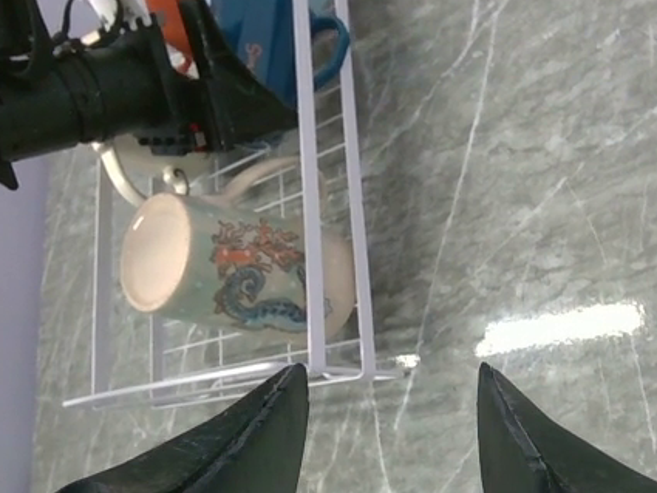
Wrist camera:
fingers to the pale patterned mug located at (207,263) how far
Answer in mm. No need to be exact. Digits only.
240
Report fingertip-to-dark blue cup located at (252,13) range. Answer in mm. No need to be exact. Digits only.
401
